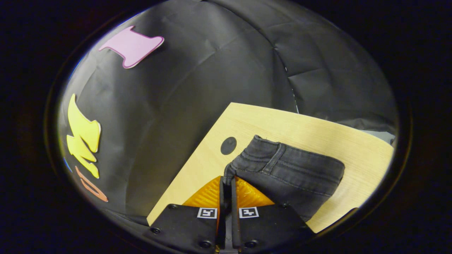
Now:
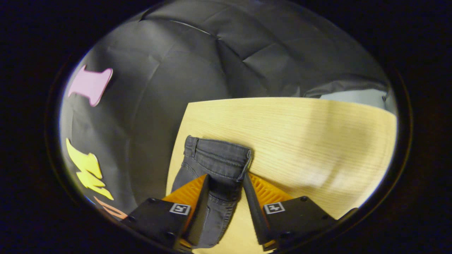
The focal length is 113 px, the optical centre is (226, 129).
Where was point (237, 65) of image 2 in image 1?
[282, 80]
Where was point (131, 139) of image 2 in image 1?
[153, 120]
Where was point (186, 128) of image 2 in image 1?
[226, 127]
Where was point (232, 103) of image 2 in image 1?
[305, 118]
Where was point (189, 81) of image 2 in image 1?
[239, 80]
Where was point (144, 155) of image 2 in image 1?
[162, 143]
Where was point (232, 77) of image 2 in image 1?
[277, 89]
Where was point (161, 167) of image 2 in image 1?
[175, 161]
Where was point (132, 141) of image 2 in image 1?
[154, 124]
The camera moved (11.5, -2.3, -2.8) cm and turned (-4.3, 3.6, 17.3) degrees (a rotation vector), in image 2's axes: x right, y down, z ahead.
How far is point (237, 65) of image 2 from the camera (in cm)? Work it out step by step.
Same point in image 1: (282, 80)
Lens distortion: too large to triangulate
Depth by eye ≈ 53.7 cm
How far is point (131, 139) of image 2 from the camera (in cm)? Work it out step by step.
Same point in image 1: (153, 120)
Lens distortion: too large to triangulate
Depth by eye ≈ 32.9 cm
